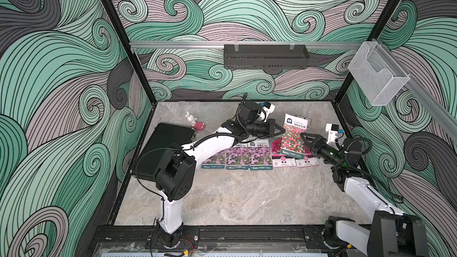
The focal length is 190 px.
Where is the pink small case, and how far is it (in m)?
(198, 125), 1.102 m
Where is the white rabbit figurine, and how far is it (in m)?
(191, 117), 1.047 m
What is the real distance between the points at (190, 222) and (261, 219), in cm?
29.2
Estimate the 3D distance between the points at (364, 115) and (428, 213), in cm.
48.8
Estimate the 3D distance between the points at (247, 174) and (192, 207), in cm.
28.3
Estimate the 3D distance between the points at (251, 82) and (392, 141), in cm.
75.0
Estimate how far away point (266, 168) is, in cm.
94.1
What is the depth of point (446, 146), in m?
0.630
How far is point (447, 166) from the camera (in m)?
0.627
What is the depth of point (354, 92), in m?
1.103
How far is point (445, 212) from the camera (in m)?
0.632
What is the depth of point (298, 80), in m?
1.168
